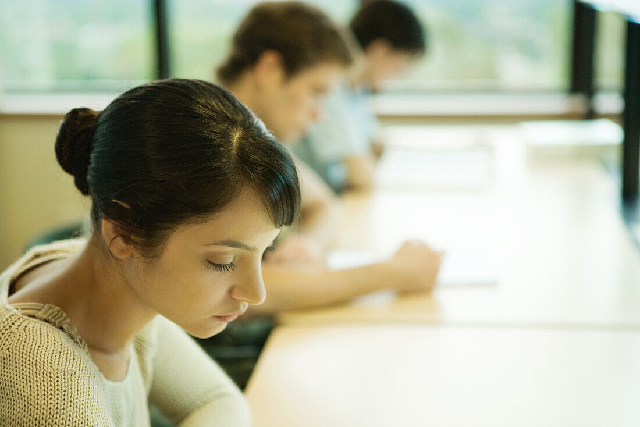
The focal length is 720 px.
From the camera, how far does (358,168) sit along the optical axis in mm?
2375

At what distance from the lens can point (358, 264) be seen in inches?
58.5

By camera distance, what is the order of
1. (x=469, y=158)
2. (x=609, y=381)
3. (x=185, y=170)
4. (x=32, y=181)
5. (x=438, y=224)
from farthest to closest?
(x=32, y=181) > (x=469, y=158) > (x=438, y=224) > (x=609, y=381) > (x=185, y=170)

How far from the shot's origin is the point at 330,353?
1.13m

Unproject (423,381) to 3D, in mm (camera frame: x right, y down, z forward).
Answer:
(150, 244, 1036)

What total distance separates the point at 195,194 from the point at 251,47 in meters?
1.08

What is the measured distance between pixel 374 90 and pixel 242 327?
75.8 inches

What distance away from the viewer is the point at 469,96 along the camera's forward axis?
365 cm

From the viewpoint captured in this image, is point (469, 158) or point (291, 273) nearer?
point (291, 273)

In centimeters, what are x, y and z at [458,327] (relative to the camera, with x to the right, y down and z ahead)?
(24, 20, 122)

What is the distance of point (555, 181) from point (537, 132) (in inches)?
25.4

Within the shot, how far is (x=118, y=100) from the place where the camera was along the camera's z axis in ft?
2.42

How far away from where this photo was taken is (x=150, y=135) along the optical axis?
697 mm

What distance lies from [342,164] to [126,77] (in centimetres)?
166

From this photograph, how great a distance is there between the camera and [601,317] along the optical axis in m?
1.25

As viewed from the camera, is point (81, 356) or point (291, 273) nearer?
point (81, 356)

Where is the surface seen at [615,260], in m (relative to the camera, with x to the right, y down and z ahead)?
(0.65, 0.10, 1.57)

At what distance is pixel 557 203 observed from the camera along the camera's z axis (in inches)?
81.0

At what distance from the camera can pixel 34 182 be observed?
11.2 ft

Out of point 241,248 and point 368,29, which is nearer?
point 241,248

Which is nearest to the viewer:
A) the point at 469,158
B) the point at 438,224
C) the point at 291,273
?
the point at 291,273

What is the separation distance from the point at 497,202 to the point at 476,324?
0.93 meters

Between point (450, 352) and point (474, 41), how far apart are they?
2682mm
